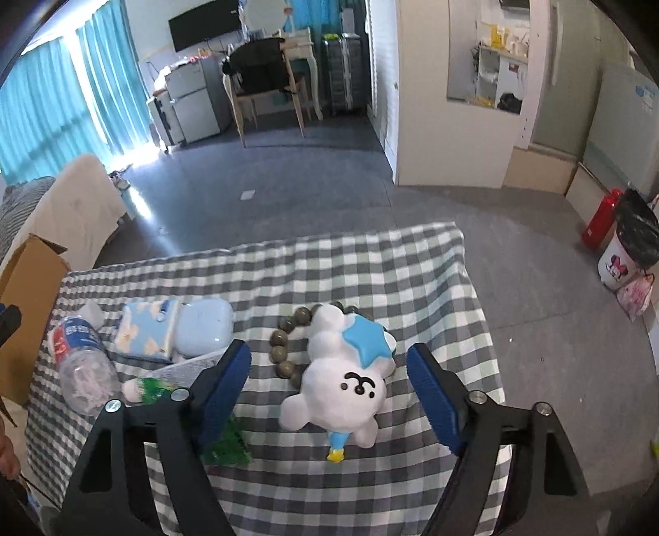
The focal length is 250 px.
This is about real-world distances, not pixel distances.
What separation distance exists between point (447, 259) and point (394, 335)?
0.232 feet

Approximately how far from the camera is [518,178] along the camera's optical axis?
1.035 metres

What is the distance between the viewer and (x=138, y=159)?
7.166 ft

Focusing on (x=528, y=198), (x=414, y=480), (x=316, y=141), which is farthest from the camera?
(x=316, y=141)

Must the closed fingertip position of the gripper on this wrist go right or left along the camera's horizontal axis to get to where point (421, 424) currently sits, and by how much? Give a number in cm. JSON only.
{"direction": "right", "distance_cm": 5.2}

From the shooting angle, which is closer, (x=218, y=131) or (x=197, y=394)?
(x=197, y=394)

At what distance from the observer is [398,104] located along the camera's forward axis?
804mm

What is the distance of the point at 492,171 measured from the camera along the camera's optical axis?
1.007 meters

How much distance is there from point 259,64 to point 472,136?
4.067 ft

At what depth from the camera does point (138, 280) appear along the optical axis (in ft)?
0.746

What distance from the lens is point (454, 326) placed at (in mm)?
143

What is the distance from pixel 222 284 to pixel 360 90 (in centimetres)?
211.6

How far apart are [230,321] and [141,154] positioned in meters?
3.405

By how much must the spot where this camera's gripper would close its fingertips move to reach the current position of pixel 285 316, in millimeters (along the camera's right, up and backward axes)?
(-33, 7, -54)

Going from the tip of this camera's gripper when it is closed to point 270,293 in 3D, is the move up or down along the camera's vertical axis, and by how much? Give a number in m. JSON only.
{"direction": "up", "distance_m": 0.023}

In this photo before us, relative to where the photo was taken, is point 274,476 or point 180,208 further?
point 180,208

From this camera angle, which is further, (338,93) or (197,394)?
(338,93)

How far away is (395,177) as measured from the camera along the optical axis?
3.613ft

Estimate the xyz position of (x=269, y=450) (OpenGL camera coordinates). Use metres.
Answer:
(-0.037, -0.109, -0.129)

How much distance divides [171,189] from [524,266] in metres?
2.040

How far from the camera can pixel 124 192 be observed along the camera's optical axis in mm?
1666

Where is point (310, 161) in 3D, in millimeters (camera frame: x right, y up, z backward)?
(-104, 659, -1350)

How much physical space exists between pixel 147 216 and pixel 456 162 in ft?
5.877

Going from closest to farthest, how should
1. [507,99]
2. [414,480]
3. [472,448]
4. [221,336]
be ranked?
[472,448]
[414,480]
[221,336]
[507,99]

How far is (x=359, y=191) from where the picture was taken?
1.121m

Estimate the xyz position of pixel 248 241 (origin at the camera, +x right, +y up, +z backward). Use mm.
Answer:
(-325, 142, -999)

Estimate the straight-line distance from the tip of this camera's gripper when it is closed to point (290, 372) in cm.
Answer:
4.5
